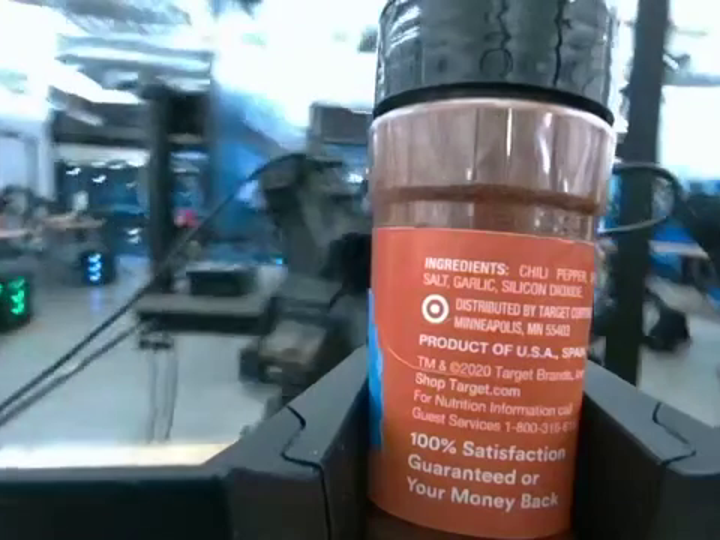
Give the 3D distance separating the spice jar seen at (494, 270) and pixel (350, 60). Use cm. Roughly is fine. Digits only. 437
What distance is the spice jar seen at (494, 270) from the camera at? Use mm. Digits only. 71
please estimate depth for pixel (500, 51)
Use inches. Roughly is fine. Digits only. 3
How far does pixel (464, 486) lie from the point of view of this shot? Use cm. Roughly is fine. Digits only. 7
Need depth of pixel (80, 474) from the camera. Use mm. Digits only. 38
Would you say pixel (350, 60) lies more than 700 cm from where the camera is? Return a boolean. False
